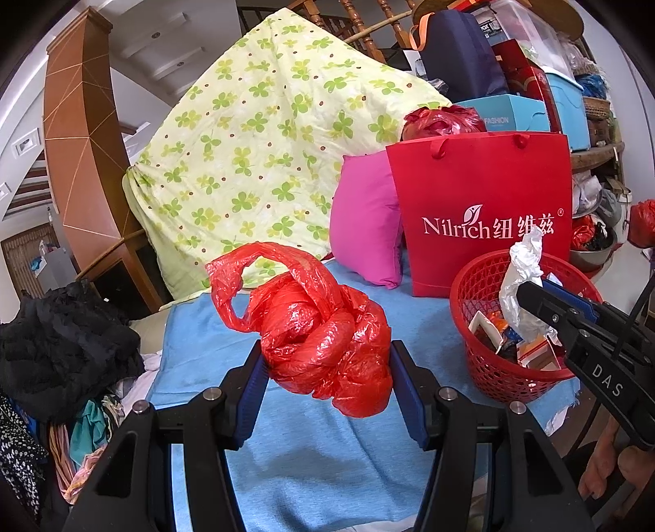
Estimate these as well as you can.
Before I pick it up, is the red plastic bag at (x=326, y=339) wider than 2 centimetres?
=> yep
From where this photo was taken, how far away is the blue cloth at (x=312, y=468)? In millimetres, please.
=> 275 millimetres
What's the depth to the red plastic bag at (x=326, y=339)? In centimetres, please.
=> 9.6 centimetres
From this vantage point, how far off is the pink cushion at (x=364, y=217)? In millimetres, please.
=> 636 millimetres
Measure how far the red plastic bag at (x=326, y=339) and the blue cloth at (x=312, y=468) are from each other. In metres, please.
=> 0.302 metres
